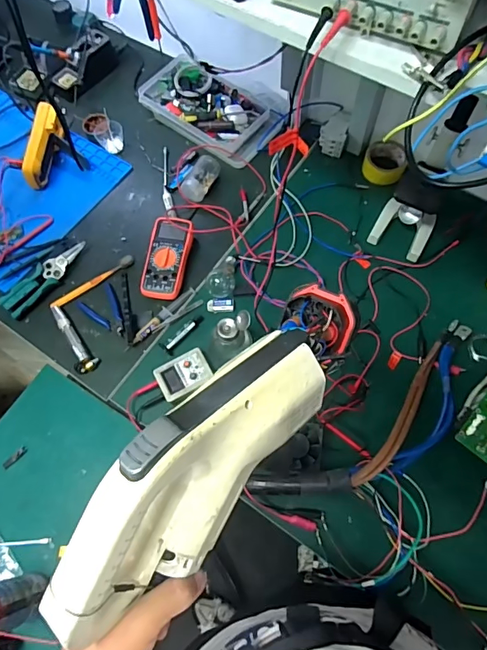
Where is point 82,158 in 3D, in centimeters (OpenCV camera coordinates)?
(-38.9, -40.0, 104.9)

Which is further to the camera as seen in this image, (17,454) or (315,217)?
(315,217)

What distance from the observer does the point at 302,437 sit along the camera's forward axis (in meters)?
0.72

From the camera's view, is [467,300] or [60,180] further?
[60,180]

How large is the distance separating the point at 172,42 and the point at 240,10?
2.720ft

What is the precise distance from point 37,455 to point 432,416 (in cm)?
70.1

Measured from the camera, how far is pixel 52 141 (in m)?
1.04

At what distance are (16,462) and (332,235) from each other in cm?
74.9

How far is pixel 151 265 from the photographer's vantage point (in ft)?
2.87

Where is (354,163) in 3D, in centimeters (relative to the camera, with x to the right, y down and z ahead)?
(26.1, -38.0, 102.7)

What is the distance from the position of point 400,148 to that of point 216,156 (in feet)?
1.39

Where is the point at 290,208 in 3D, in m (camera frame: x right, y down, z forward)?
(0.102, -0.250, 0.938)

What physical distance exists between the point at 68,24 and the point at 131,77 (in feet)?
1.24

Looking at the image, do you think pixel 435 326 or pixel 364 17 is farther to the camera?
pixel 435 326

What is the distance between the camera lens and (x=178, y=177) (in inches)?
38.73

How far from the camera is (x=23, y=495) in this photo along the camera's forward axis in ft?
2.47

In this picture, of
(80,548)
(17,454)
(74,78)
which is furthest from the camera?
(74,78)

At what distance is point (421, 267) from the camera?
904 mm

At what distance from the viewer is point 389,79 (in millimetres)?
435

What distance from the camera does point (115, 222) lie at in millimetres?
977

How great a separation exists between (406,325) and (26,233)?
0.83m

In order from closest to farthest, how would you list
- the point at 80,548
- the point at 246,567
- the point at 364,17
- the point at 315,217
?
the point at 80,548
the point at 364,17
the point at 315,217
the point at 246,567

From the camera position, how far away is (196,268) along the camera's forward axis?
2.995 ft
